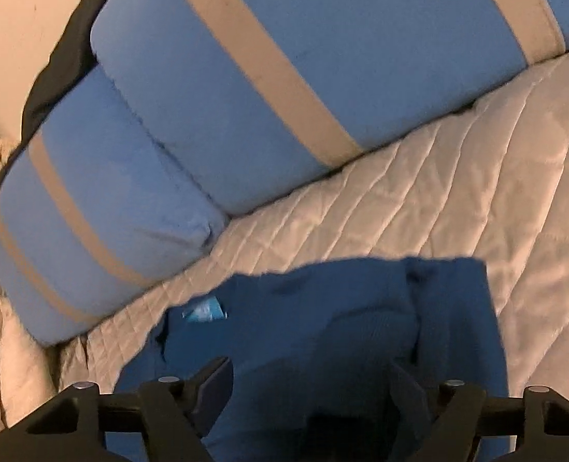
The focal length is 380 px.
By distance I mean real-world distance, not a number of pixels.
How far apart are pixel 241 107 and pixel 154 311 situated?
337 mm

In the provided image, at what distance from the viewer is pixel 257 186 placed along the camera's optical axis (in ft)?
1.366

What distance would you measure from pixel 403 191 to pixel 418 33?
0.426 feet

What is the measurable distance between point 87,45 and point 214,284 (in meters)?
0.347

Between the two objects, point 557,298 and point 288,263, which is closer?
point 557,298

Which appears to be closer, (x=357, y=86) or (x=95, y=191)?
(x=357, y=86)

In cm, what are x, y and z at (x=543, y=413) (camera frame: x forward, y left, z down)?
(6.8, -5.9, 4.1)

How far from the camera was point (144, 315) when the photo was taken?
0.568 meters

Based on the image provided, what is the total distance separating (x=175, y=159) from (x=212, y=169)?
0.057 metres

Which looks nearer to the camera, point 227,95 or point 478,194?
point 478,194

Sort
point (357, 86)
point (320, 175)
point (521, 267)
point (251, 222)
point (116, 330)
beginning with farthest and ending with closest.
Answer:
point (116, 330)
point (251, 222)
point (320, 175)
point (357, 86)
point (521, 267)

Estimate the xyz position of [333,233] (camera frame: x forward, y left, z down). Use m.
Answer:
(0.344, -0.044, 0.002)

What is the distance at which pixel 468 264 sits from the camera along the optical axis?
19.8 centimetres

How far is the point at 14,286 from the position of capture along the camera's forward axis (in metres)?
0.635

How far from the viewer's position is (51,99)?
0.459 m

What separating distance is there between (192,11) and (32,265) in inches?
20.48

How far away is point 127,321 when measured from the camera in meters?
0.604

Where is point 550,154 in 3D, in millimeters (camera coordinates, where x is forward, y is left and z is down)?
(197, -162, -52)

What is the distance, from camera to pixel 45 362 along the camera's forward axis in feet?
2.243

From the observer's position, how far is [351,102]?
0.320 meters

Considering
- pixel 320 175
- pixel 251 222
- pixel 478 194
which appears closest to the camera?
pixel 478 194

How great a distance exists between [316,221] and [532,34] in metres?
0.260

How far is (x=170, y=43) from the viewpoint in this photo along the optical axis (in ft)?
1.118
